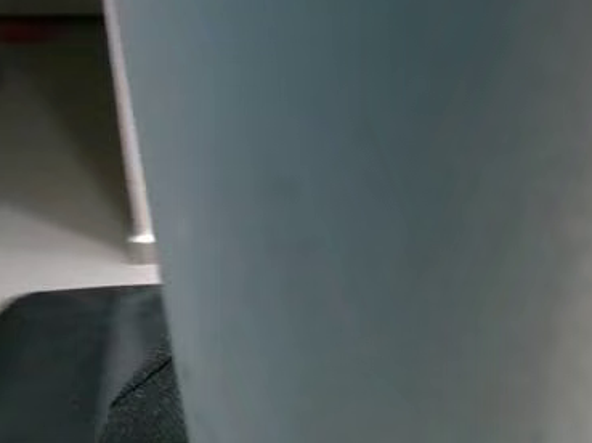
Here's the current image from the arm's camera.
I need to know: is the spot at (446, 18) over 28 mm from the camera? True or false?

True

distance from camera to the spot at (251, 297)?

Its depth is about 56 mm.

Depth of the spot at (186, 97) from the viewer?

Its depth is about 52 mm.

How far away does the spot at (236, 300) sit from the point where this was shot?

Estimated at 57 mm.

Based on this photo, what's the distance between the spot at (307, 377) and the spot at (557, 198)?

Looks like 25 mm.

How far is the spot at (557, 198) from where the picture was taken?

47 mm from the camera.

